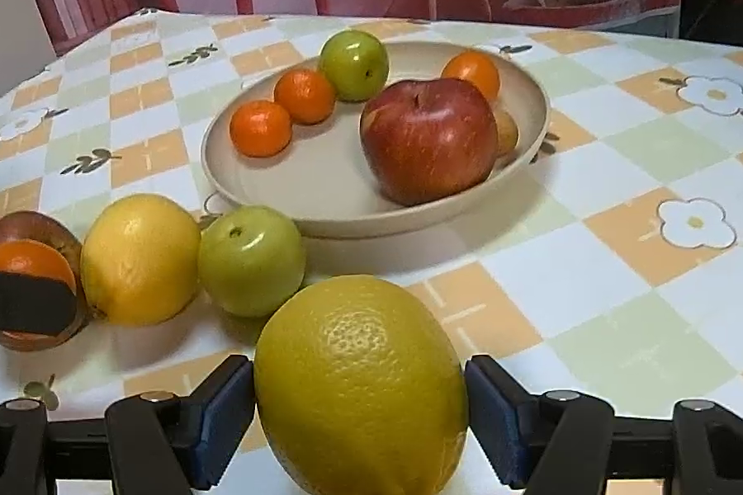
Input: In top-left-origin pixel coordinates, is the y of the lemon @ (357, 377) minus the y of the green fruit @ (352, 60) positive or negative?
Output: Positive.
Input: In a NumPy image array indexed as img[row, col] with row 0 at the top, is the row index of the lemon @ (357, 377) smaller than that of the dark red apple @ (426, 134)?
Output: No.
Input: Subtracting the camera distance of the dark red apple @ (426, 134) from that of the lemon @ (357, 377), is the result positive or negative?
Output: Negative.
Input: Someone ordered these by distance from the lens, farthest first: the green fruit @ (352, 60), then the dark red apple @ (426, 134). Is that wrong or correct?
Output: Correct.
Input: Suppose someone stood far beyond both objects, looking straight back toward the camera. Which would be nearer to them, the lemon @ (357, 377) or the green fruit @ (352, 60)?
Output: The green fruit.
